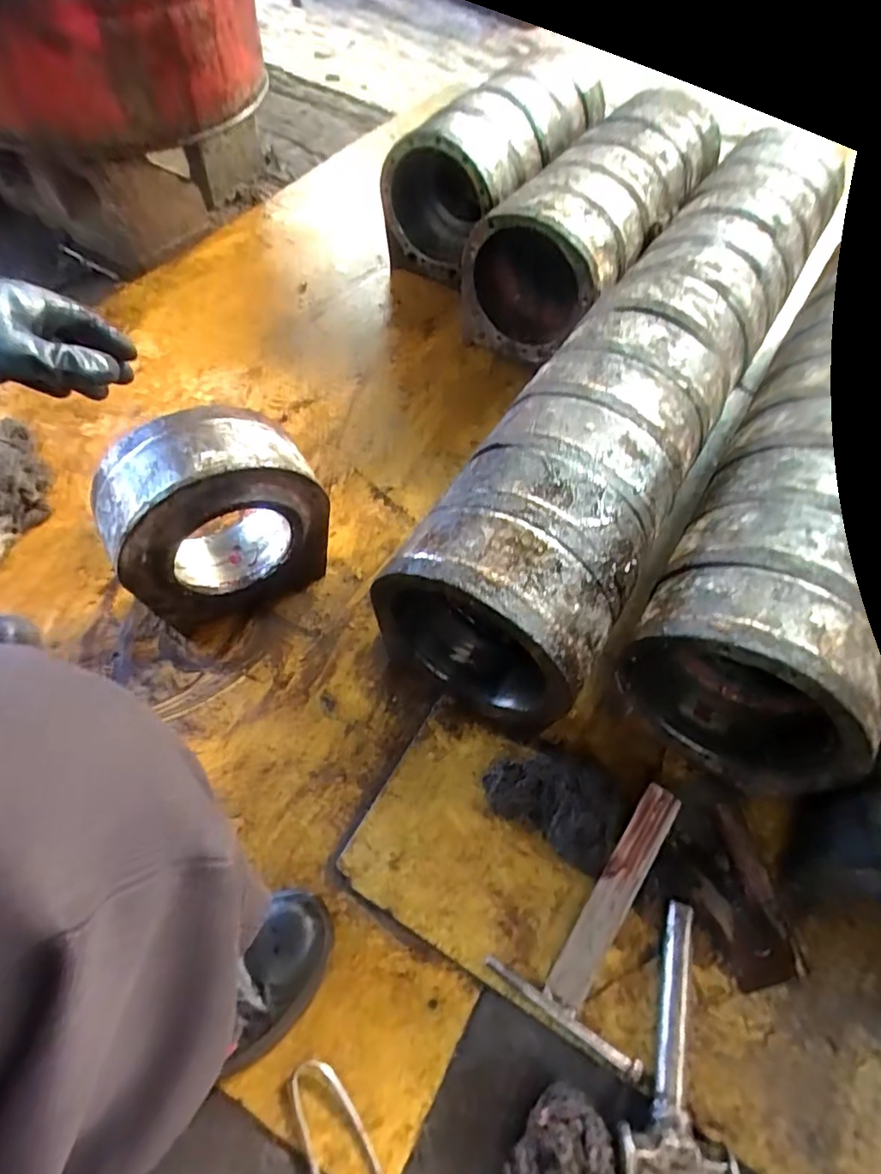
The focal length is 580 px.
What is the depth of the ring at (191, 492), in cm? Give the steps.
Edge pixels: (107, 555), (316, 477)
Actual size ≈ 25.1 cm
Size in pixels = √((316 − 107)² + (555 − 477)²) = 223 px
Depth = focal length × actual size ÷ size in pixels = 580 × 25.1 ÷ 223 = 65.3 cm
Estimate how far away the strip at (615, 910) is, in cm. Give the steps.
Edge pixels: (665, 789), (558, 1004)
Actual size ≈ 23.7 cm
Size in pixels = √((665 − 558)² + (1004 − 789)²) = 240 px
Depth = focal length × actual size ÷ size in pixels = 580 × 23.7 ÷ 240 = 57.3 cm
